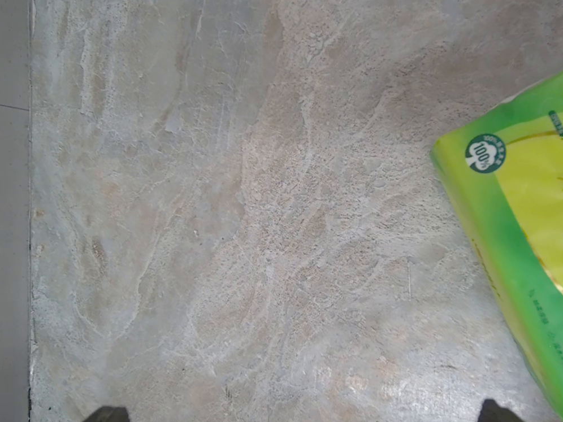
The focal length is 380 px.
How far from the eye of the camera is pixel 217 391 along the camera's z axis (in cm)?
28.7

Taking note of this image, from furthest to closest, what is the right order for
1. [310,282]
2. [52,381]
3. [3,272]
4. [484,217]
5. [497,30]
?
[3,272] → [52,381] → [310,282] → [497,30] → [484,217]

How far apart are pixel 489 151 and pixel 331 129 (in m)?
0.108

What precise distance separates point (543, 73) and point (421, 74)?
6.4cm

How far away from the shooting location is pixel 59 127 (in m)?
0.329

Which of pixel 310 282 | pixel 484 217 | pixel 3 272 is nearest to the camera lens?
pixel 484 217

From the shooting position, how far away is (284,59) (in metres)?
0.250

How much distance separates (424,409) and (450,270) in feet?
0.275

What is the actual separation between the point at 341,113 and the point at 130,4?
7.22 inches

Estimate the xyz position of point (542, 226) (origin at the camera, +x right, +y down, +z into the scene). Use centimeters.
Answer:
(10.6, 0.6, 14.6)

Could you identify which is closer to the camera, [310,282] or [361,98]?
[361,98]

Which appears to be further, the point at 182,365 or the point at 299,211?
the point at 182,365

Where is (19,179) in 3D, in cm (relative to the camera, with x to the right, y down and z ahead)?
(-24.3, -2.8, 37.3)

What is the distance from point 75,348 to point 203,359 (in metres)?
0.125

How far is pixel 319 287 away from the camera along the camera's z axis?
0.252 metres

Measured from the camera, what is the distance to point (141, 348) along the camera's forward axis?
311 millimetres

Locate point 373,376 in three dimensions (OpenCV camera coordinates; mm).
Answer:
(60, 100, 242)

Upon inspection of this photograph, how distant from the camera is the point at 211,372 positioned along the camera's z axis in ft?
0.943

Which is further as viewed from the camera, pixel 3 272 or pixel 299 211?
pixel 3 272

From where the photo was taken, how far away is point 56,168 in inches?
13.09

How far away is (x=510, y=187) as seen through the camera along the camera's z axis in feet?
0.493

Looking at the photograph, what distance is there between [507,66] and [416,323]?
15.0 cm

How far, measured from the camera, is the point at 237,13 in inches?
10.25
